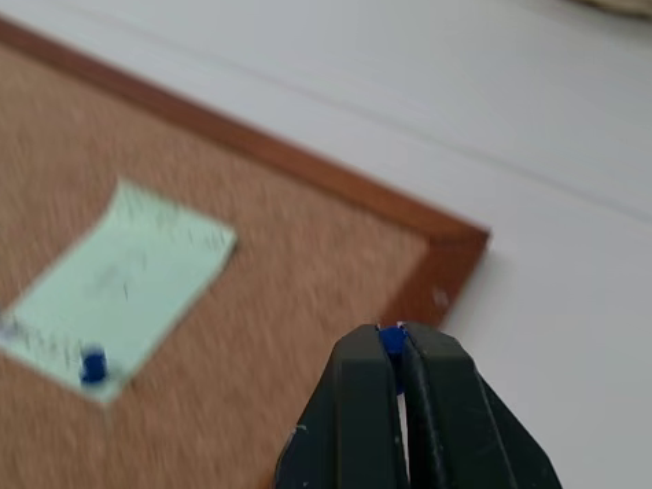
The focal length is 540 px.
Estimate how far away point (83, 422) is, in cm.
15.7
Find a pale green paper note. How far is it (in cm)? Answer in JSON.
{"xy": [124, 285], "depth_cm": 18.7}
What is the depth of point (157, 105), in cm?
25.0
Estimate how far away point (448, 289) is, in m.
0.193
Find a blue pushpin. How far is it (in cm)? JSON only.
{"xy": [92, 374], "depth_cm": 16.4}
